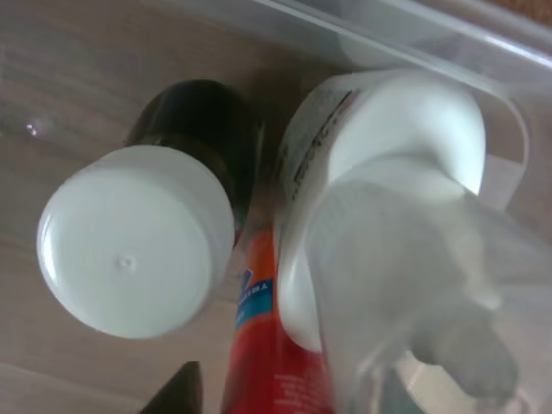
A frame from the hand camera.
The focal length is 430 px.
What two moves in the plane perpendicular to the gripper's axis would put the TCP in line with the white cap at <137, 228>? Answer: 19 mm left, 44 mm up
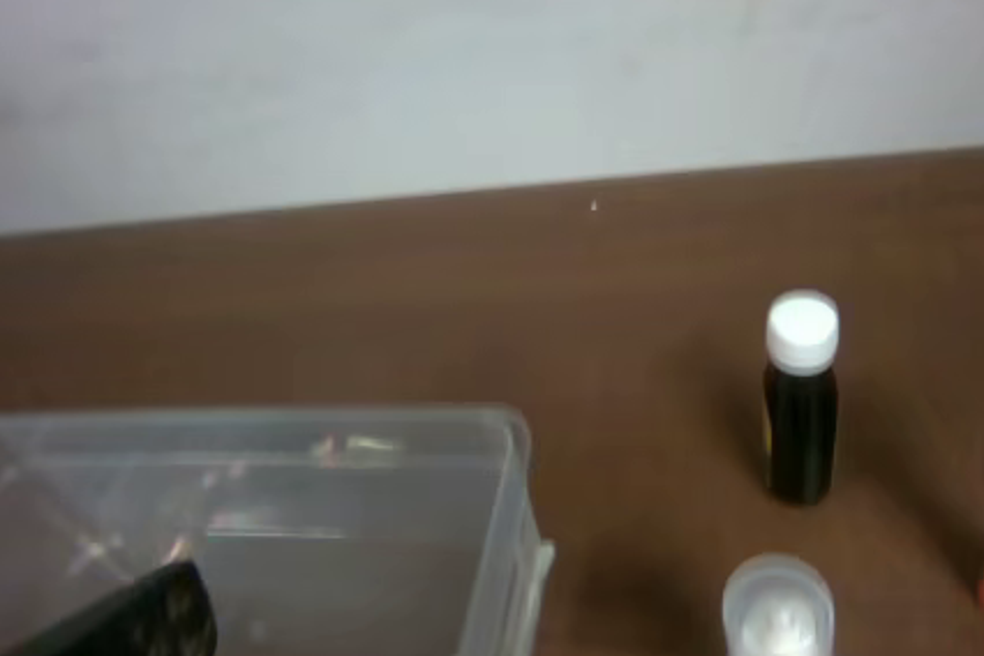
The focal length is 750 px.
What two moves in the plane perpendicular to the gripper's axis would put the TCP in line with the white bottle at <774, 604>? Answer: 55 mm right, 82 mm down
